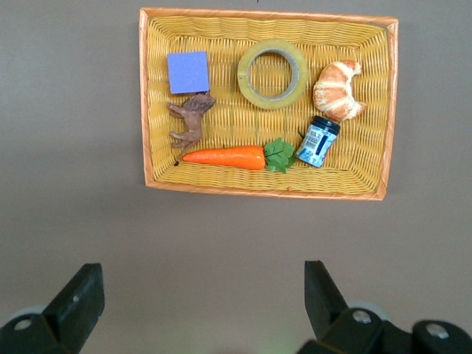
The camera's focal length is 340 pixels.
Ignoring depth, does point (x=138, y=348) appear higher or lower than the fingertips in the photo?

Lower.

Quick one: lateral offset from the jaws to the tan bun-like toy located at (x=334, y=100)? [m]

Right 0.186 m.

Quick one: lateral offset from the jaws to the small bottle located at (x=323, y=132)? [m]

Right 0.170 m.

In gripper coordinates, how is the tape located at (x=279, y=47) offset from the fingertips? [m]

Right 0.096 m / up 0.163 m / forward 0.390 m.

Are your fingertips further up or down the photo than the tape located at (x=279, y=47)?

Down.

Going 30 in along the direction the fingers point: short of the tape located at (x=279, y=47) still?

Nope.

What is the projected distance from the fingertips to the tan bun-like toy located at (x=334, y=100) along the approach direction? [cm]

39.2 cm.

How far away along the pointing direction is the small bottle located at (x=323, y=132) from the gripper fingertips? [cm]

39.8 cm.

